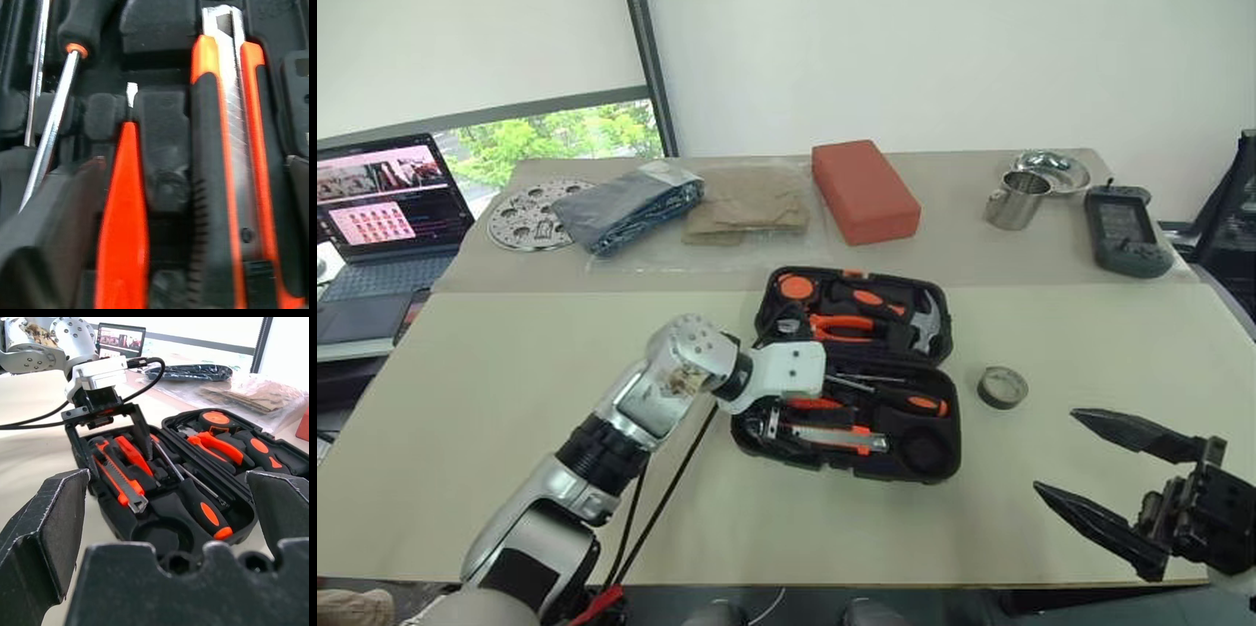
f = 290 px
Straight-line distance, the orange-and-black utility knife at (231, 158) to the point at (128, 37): 0.07 m.
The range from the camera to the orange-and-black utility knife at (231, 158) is 0.10 m.
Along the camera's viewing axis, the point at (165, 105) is 0.11 m out.
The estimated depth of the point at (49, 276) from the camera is 0.06 m.
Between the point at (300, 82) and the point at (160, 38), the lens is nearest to the point at (300, 82).
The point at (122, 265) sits 0.10 m from the camera.
